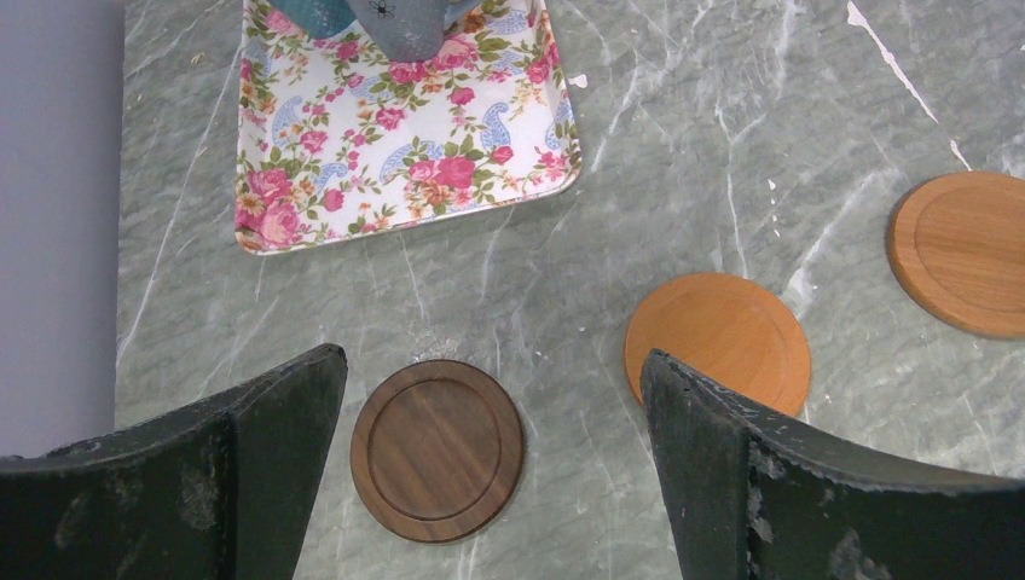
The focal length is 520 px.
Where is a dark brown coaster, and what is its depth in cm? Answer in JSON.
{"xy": [435, 456], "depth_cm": 26.4}
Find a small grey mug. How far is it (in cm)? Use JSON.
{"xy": [407, 24], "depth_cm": 32.2}
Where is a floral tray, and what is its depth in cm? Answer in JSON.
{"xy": [386, 145], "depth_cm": 33.7}
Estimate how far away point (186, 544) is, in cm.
7.8
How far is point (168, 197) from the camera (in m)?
0.352
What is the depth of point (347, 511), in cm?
26.6
